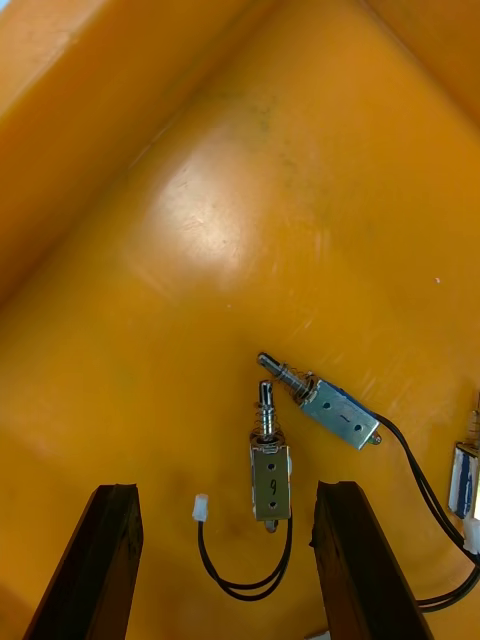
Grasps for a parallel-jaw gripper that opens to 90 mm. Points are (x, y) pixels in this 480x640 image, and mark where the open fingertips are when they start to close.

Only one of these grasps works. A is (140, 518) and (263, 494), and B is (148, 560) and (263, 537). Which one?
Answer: B

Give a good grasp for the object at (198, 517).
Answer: [[172, 544], [234, 533]]

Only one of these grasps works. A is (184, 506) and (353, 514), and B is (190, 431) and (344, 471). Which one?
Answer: B

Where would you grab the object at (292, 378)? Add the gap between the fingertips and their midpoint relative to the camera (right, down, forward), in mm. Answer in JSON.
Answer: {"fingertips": [[222, 427], [393, 439]], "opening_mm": 70, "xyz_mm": [32, 50, 158]}

